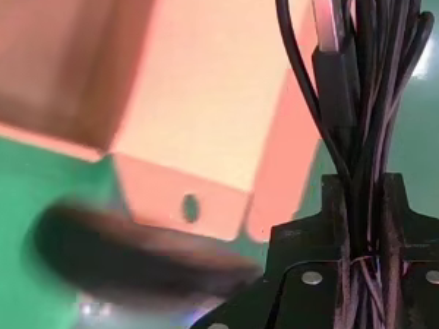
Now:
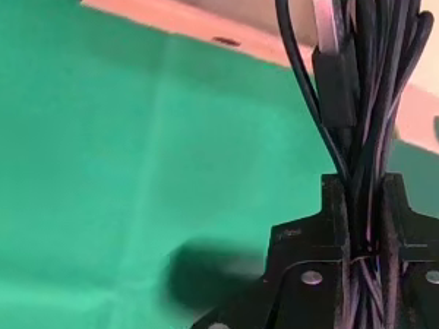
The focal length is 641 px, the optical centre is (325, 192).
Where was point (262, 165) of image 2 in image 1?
out of view
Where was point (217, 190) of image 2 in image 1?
out of view
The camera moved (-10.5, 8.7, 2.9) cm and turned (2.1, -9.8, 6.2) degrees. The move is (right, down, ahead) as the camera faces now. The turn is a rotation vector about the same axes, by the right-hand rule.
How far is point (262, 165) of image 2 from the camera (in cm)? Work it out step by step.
Same point in image 1: out of view, so can't triangulate
Depth by eye: about 44.8 cm
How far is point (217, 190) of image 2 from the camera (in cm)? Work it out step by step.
Same point in image 1: out of view, so can't triangulate
Depth by eye: about 43.1 cm
